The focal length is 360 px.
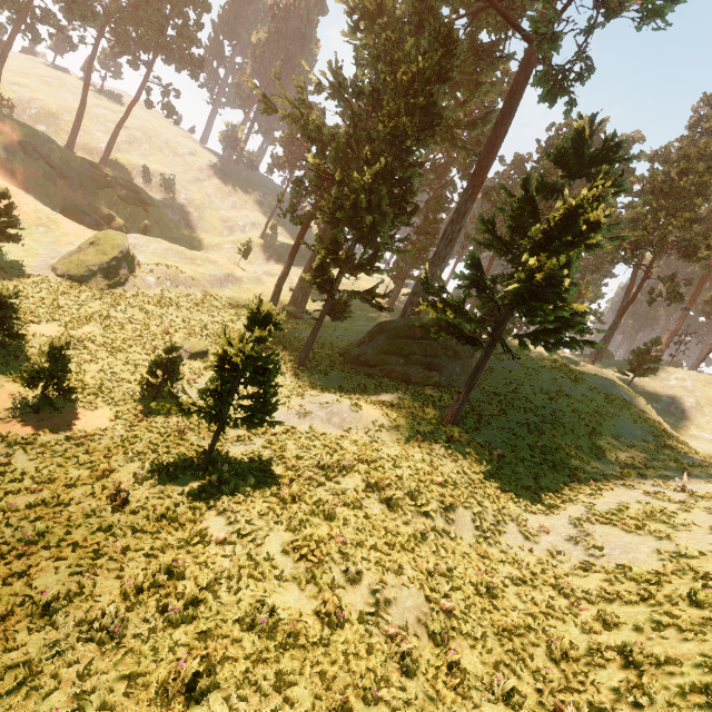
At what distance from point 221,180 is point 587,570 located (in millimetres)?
86744

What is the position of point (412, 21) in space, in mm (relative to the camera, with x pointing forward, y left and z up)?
(27250, -4300, 25589)

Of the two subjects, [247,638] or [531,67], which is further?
[531,67]

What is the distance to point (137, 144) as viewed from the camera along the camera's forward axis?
223 ft

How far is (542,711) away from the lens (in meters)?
7.38

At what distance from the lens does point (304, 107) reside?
34.1 m

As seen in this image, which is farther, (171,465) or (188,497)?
(171,465)

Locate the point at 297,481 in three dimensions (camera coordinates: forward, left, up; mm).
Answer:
(12578, 2064, -4422)

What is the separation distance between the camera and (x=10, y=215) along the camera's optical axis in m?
26.5

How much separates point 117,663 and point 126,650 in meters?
0.18

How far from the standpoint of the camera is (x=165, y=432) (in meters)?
15.9

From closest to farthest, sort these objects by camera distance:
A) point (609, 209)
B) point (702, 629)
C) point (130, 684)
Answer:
point (130, 684)
point (702, 629)
point (609, 209)

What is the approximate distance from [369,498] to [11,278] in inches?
1241

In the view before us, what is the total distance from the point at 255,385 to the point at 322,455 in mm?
4371

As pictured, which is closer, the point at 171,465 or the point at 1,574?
the point at 1,574

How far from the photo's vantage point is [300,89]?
109 feet

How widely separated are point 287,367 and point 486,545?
17.7 m

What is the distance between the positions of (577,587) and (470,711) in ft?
17.7

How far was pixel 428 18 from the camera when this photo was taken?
26484mm

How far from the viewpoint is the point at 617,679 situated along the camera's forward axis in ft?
24.9

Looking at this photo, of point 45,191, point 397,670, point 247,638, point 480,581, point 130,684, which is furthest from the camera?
point 45,191

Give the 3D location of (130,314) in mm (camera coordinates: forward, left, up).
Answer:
(26578, 16819, 3115)

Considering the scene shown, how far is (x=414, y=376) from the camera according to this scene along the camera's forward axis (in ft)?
88.0
